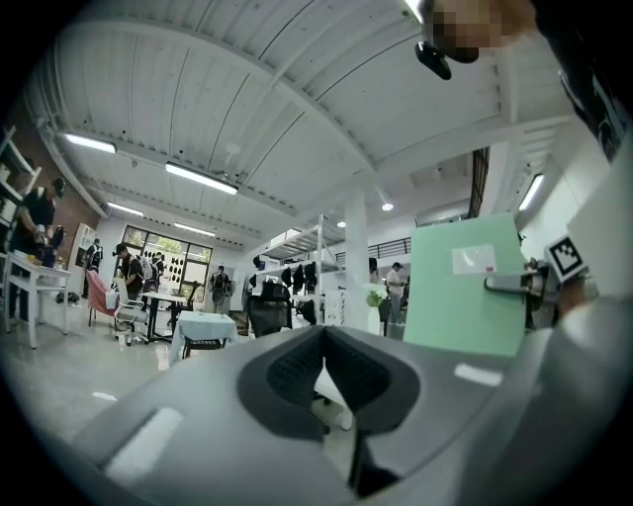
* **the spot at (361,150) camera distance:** 1.71 m
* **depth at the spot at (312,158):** 1.99 m
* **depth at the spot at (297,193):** 2.77 m
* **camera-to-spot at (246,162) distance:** 2.01 m
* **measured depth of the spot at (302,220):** 3.23 m
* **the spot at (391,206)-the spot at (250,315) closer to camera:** the spot at (250,315)
